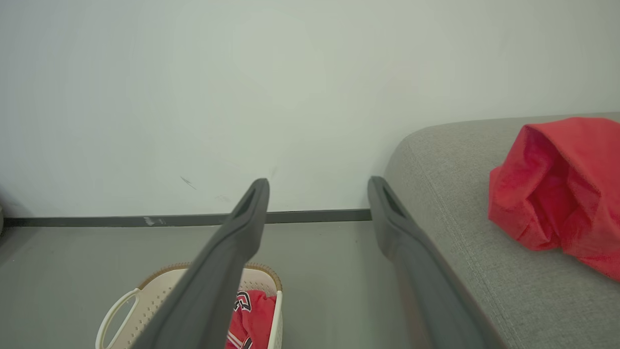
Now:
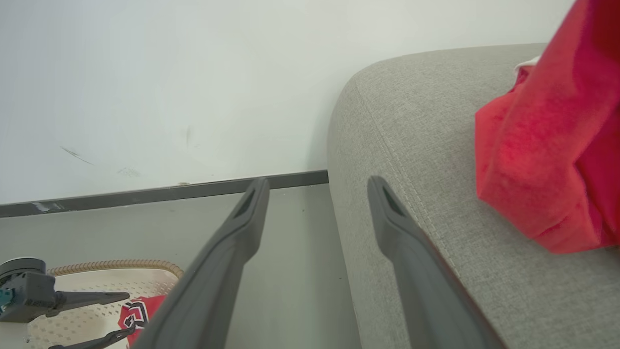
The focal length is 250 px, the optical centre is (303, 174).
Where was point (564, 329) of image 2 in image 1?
[537, 290]
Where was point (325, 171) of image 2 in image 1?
hidden
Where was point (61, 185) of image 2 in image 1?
[169, 205]
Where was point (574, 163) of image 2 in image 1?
[526, 199]
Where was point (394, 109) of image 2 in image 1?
[438, 165]
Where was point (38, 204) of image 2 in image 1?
[147, 218]
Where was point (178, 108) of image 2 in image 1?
[271, 154]
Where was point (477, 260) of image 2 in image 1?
[489, 256]
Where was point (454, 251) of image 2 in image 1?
[476, 252]
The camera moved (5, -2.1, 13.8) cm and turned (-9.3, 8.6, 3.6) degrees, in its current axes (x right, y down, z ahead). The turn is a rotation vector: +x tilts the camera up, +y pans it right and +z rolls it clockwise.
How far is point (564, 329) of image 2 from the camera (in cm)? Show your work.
Same point in image 1: (537, 290)
Lens distortion: too large to triangulate
Depth by eye ≈ 10.9 cm
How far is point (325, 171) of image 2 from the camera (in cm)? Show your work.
Same point in image 1: hidden, so can't triangulate
Depth by eye ≈ 61.1 cm
